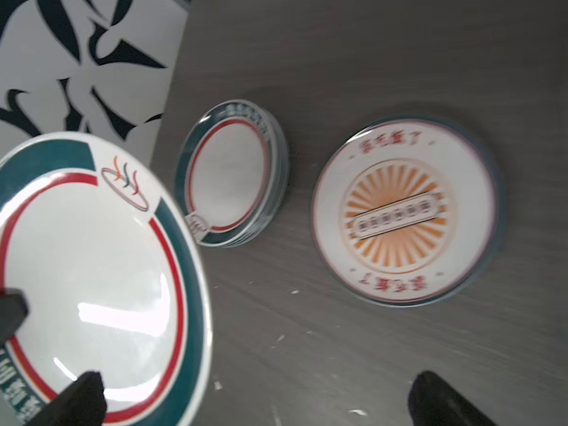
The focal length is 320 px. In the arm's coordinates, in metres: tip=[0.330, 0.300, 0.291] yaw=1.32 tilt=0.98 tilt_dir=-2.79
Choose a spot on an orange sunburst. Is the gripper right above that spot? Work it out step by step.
Orange sunburst: pixel (401, 212)
Going straight down, the gripper lands at: (445, 330)
Gap right in the image ≈ -0.020 m
Gap up in the image ≈ 0.106 m
Image right, in the arm's axes = (cos(yaw), sin(yaw)) = (cos(1.32), sin(1.32)) = (0.248, 0.969)
Image up, in the arm's axes = (-sin(yaw), cos(yaw)) = (-0.969, 0.248)
Move = gap right × image right + gap up × image up = -0.020 × (0.248, 0.969) + 0.106 × (-0.969, 0.248) = (-0.108, 0.007) m
Target = tip + move = (0.330, 0.300) + (-0.108, 0.007) = (0.222, 0.307) m
Length of the move = √((-0.108)² + 0.007²) = 0.108 m
Lined up (within 0.02 m)? 0.108 ≥ 0.02, so no
